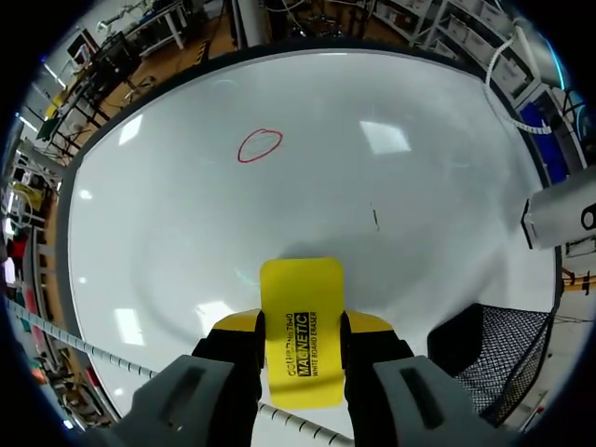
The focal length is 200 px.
How far away does pixel column 161, row 260 sit from the point where this was shot (meters)? Leave out the unit.
0.138
Checking: how far is pixel column 295, row 250 from my camera right now (meters)? Leave out the unit.
0.139
what depth is pixel column 237, row 291 at
(in meters) Leave out the unit.
0.134
What distance is pixel column 234, row 227 from the camera at (meters)? Leave out the unit.
0.143
